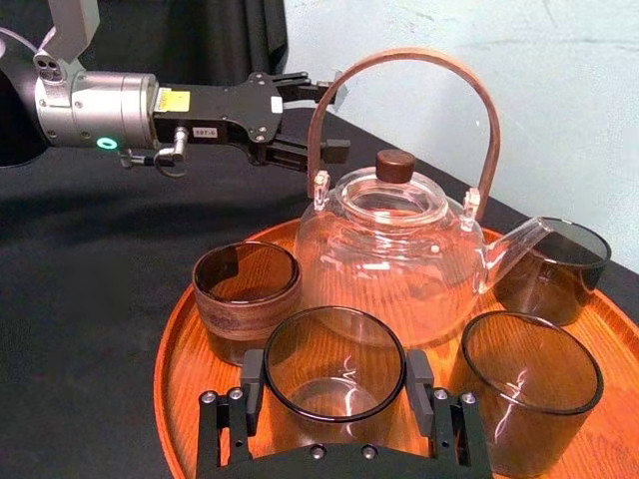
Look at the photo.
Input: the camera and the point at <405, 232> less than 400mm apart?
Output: yes
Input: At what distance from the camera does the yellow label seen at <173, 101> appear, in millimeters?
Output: 312mm
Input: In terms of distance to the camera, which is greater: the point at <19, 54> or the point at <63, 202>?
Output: the point at <63, 202>
